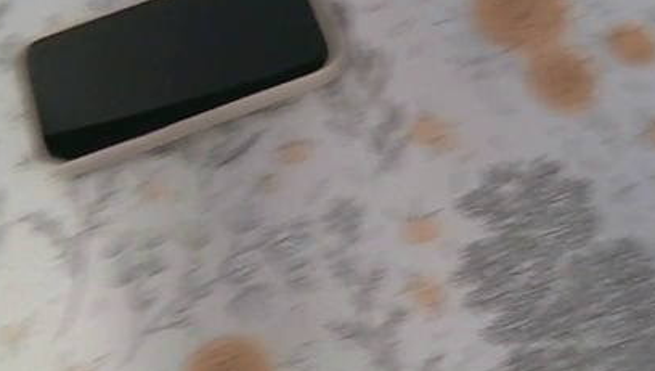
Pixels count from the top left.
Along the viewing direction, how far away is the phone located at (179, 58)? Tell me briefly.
Looking through the camera, the phone located at (179, 58) is about 13.0in away.
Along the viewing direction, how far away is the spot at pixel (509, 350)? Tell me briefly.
Looking through the camera, the spot at pixel (509, 350) is about 11.2in away.
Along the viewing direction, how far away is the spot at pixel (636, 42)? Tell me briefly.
Looking through the camera, the spot at pixel (636, 42) is about 12.8in away.
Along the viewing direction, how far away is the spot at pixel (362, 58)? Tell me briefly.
Looking through the camera, the spot at pixel (362, 58) is about 13.2in away.
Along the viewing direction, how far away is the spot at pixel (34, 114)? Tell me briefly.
Looking through the camera, the spot at pixel (34, 114) is about 12.9in away.
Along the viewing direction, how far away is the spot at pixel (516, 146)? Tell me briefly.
Looking through the camera, the spot at pixel (516, 146) is about 12.3in away.
